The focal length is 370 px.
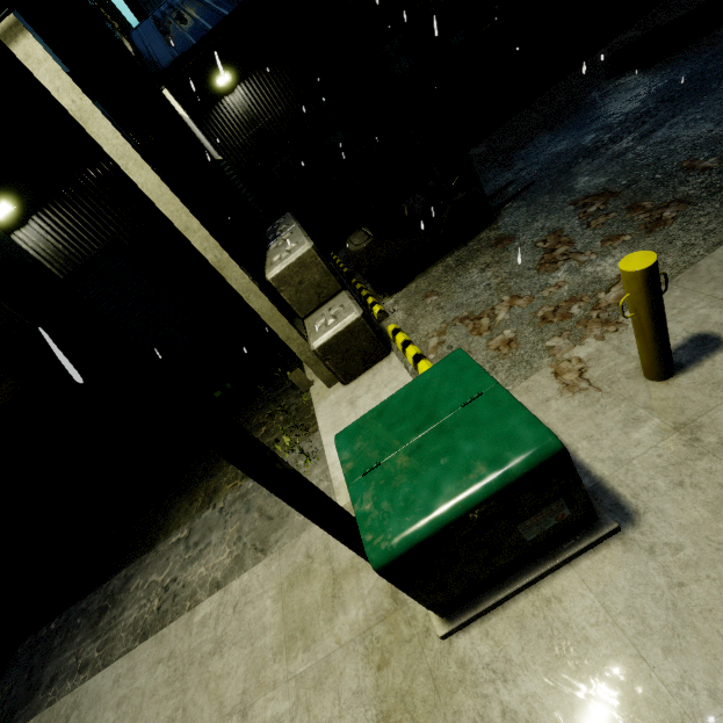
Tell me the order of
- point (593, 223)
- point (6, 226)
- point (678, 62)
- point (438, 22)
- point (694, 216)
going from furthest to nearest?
point (438, 22), point (6, 226), point (678, 62), point (593, 223), point (694, 216)

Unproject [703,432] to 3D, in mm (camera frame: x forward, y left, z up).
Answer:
(2725, -2496, -518)

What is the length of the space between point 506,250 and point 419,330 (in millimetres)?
1969

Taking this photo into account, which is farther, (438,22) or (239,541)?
(438,22)

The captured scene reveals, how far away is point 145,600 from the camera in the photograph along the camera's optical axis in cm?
581

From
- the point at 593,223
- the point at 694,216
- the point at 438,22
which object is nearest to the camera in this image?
the point at 694,216

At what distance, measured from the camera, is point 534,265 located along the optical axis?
17.8 ft

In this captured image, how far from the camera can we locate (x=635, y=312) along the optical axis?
110 inches

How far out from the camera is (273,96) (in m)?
14.0

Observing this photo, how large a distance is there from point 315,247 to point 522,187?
14.4 feet

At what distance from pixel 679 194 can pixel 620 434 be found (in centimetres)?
376

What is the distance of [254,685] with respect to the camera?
328 cm

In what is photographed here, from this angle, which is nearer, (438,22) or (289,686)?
(289,686)

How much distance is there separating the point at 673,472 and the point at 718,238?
294cm

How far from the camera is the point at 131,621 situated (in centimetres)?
563

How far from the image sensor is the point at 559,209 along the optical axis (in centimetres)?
605

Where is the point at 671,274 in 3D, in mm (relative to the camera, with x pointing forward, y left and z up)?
(4002, -3308, 927)

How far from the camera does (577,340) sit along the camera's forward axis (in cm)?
409

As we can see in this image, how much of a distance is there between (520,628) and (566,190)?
255 inches

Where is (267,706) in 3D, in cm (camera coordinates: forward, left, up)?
(309, 79, -290)

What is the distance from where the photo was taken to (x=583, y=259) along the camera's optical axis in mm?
4930

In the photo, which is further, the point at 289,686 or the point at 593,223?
the point at 593,223

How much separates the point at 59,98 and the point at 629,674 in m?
6.75
